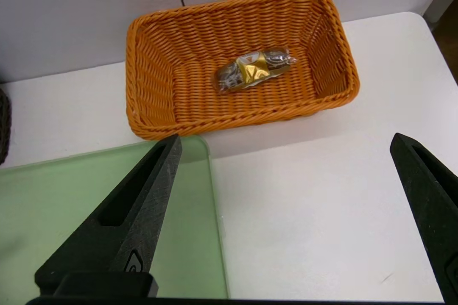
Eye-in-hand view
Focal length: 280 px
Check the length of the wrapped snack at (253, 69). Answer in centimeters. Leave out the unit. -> 12.0
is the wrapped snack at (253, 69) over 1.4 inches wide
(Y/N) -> Y
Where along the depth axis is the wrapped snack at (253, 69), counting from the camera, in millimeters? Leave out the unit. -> 420
